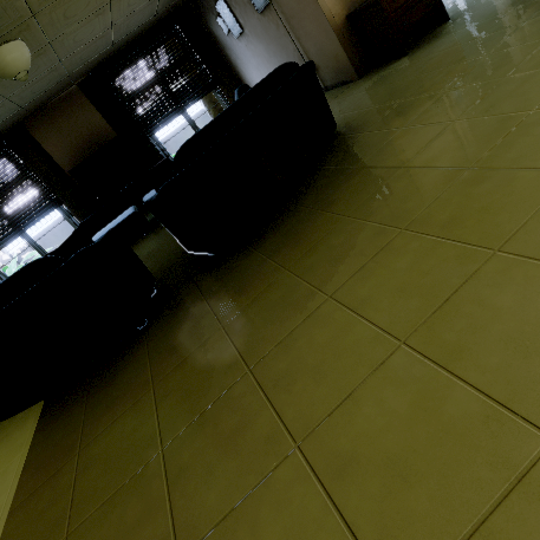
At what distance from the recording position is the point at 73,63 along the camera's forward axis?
6.01 meters

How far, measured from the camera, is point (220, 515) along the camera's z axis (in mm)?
1299

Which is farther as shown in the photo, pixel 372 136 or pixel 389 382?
pixel 372 136

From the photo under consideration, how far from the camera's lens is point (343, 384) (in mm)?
1400

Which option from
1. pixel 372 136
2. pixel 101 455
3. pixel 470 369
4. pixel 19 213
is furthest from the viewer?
pixel 19 213

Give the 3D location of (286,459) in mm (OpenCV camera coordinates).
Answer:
(49, 609, 1311)

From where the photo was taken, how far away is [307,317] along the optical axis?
1.81 m

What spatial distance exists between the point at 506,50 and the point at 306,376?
119 inches

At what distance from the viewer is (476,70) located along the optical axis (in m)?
2.90

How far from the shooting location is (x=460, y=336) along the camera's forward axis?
1270 millimetres

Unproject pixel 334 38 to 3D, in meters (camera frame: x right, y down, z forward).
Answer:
(0.90, -3.23, 5.00)

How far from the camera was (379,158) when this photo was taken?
2702mm

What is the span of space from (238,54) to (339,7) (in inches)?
131

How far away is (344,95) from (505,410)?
490 centimetres

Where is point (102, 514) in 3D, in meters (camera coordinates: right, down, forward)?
(-0.69, 0.99, 1.63)

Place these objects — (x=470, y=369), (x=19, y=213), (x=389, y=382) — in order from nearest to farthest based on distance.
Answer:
(x=470, y=369) → (x=389, y=382) → (x=19, y=213)

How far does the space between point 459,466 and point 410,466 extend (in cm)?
12

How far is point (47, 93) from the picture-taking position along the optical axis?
6.57m

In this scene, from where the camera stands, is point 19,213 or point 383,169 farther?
point 19,213

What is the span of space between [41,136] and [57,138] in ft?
0.91

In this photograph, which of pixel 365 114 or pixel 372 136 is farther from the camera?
pixel 365 114

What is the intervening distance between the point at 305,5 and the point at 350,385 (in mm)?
5449

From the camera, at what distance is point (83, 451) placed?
2069 mm
